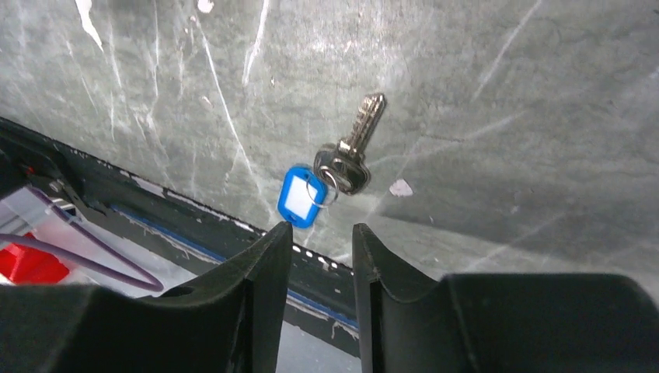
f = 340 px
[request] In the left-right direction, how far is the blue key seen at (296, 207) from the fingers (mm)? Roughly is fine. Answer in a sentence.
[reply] The side offset from the fingertips to the blue key seen at (296, 207) works out to 16 mm left.
